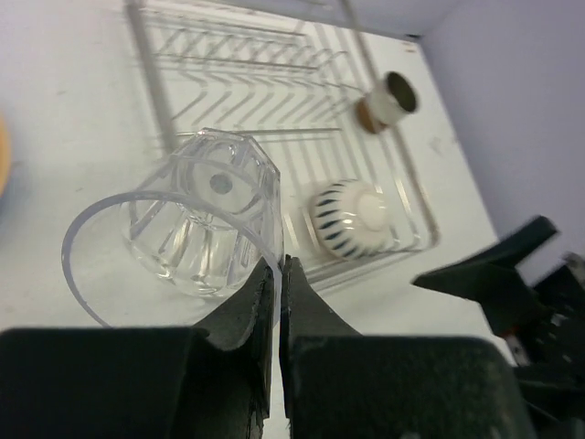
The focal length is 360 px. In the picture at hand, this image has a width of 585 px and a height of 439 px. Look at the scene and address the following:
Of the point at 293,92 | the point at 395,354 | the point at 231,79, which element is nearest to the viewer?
the point at 395,354

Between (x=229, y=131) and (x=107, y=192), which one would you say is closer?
(x=107, y=192)

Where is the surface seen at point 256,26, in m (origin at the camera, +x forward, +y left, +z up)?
(0.555, 0.066, 0.307)

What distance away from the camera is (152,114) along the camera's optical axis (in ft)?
1.38

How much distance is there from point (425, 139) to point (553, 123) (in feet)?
0.79

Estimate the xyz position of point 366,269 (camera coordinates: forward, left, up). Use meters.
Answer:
(0.528, -0.100, -0.070)

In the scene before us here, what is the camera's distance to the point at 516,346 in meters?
0.30

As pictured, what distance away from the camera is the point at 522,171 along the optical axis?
29.10 inches

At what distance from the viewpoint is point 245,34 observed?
53.7cm

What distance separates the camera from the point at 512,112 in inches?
29.03

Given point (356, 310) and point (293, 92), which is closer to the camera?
point (356, 310)

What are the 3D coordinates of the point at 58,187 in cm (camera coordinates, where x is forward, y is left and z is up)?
(34.6, 23.5, 3.5)

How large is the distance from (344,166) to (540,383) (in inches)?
15.50

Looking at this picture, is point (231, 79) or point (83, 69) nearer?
point (83, 69)

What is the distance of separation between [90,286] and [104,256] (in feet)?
0.10

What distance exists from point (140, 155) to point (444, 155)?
1.952 feet

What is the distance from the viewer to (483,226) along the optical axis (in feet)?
2.42

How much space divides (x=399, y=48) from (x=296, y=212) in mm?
516

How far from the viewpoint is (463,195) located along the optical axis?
733 millimetres

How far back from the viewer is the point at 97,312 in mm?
332

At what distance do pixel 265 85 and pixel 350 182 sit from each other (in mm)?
200

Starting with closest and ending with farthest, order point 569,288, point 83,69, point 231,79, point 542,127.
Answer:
point 569,288 < point 83,69 < point 231,79 < point 542,127

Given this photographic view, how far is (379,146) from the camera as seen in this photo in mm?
628
